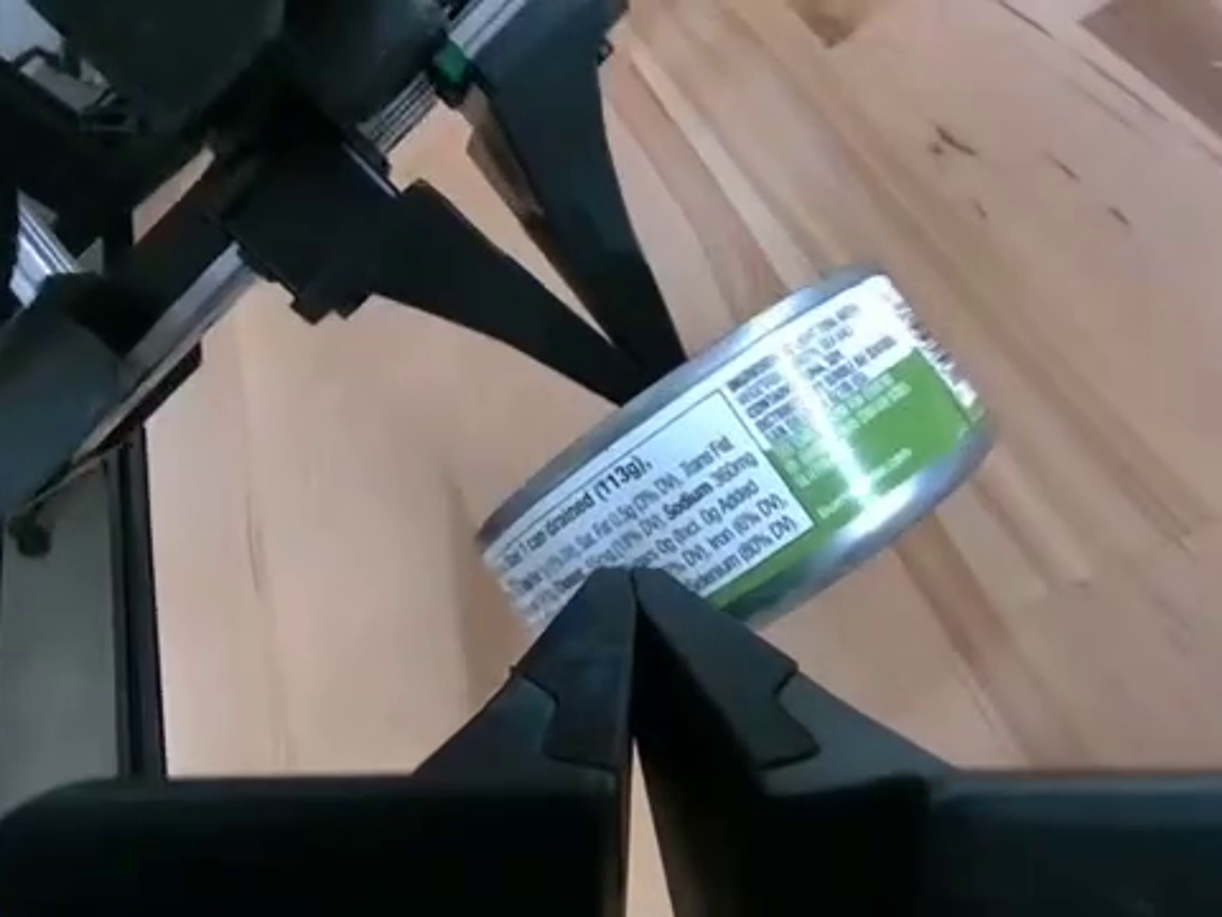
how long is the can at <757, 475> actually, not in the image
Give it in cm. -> Judging from the image, the can at <757, 475> is about 7.3 cm long.
